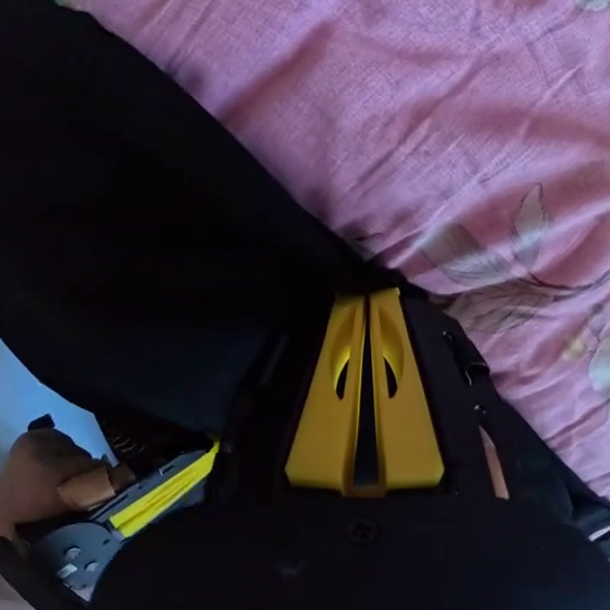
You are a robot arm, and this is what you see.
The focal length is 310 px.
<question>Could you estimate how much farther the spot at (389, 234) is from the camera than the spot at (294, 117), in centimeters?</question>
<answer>2.5 cm.</answer>
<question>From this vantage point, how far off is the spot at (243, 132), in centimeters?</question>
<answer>14.6 cm.</answer>
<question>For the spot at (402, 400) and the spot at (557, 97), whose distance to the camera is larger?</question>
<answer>The spot at (557, 97).</answer>
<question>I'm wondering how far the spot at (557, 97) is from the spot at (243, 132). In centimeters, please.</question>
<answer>16.3 cm.</answer>
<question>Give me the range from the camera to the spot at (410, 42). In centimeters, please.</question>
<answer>10.7 cm.</answer>
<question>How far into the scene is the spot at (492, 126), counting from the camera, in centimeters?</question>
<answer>11.7 cm.</answer>
